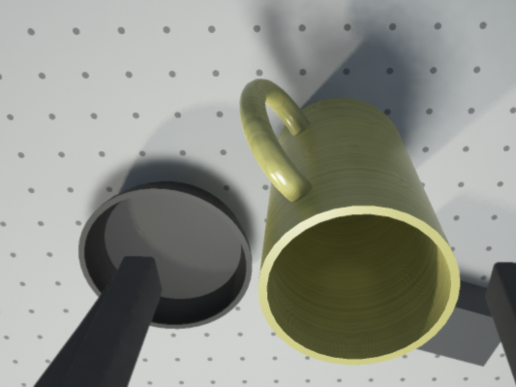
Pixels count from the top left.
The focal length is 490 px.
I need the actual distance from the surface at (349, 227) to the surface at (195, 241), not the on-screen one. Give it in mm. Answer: 90 millimeters
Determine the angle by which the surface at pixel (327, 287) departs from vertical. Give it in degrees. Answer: 0°
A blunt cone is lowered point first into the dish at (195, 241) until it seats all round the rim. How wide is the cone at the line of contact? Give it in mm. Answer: 88 millimeters
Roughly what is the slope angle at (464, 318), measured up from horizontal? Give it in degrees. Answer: 0°
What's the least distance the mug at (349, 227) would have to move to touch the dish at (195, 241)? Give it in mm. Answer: 26 millimeters
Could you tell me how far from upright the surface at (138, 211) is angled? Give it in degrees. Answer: 90°
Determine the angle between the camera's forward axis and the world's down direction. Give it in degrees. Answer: 30°
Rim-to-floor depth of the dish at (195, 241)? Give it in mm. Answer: 17 millimeters
